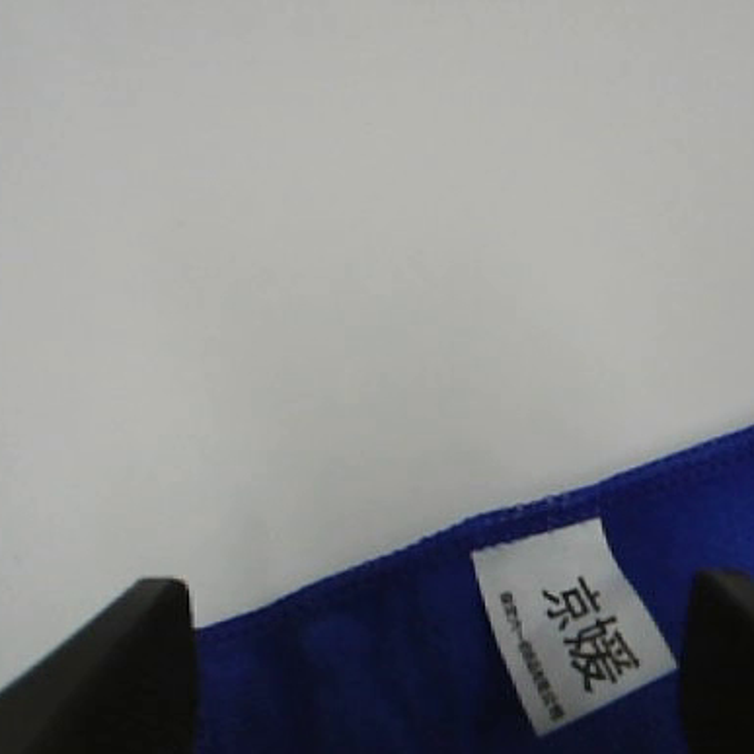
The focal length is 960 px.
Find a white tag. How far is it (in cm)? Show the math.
Location: (562, 624)
Edge pixels: (532, 537), (608, 704)
Span in pixels = √((608 - 532)² + (704 - 537)²) = 183 px
Actual span ≈ 3.3 cm
Depth = focal length · actual span / span in pixels = 960 · 3.3 / 183 = 17.3 cm
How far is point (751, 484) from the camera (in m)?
0.189
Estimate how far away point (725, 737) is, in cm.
10.6
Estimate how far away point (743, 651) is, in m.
0.101
